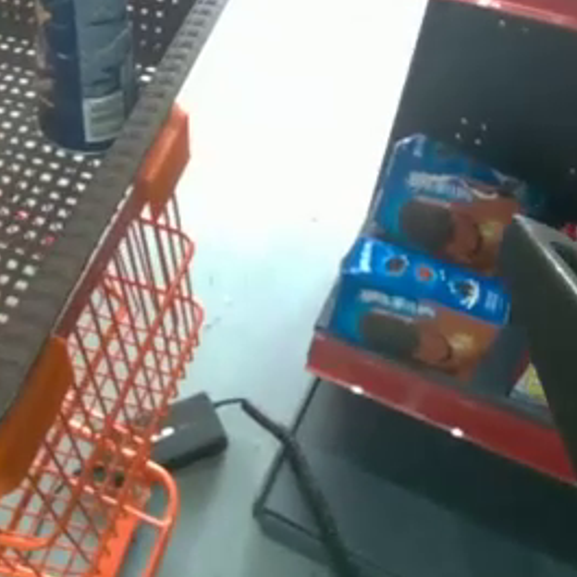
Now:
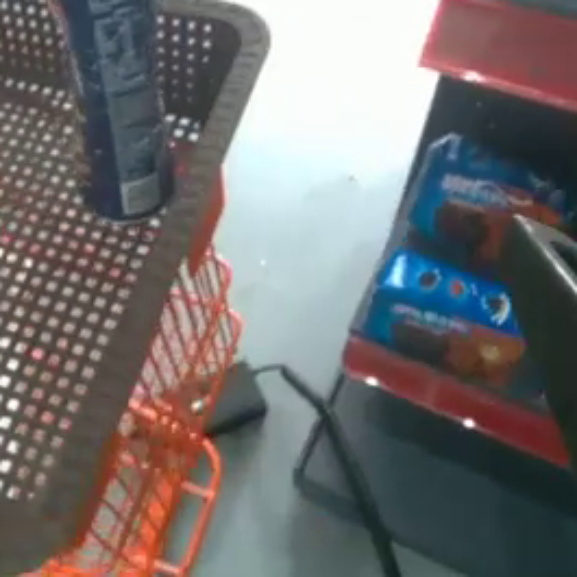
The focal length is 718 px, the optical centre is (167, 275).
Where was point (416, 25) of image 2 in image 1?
[376, 79]
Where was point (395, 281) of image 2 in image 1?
[362, 266]
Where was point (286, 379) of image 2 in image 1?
[247, 412]
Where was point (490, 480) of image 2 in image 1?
[458, 513]
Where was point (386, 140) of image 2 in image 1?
[348, 183]
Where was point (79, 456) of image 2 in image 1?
[26, 329]
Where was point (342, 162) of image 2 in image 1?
[305, 202]
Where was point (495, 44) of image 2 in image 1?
out of view
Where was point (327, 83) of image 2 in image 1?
[290, 129]
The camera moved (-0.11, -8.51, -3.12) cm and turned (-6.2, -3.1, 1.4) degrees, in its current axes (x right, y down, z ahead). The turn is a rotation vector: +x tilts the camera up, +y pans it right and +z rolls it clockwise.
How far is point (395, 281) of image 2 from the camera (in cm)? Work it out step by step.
In image 1: (362, 266)
Lens distortion: small
Corrected for the turn = (362, 266) rotated by (6.2, 3.1, -1.4) degrees = (405, 182)
Shift in y = 182 - 281 = -99 px
Pixels from centre = 182 - 275 = -93 px
Depth = (focal length * move down - pixels from centre * move ahead) / shift = (718 * (-8.51) - (-93) * (-3.12)) / (-99) = (-6110.18 - 290.16) / (-99) = -6400.34 / (-99) = 64.6 cm
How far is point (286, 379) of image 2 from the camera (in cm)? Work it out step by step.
In image 1: (247, 412)
Lens distortion: small
Corrected for the turn = (247, 412) rotated by (6.2, 3.1, -1.4) degrees = (288, 331)
Shift in y = 331 - 379 = -48 px
Pixels from centre = 331 - 275 = 56 px
Depth = (focal length * move down - pixels from centre * move ahead) / shift = (718 * (-8.51) - 56 * (-3.12)) / (-48) = (-6110.18 - (-174.72)) / (-48) = -5935.46 / (-48) = 123.7 cm
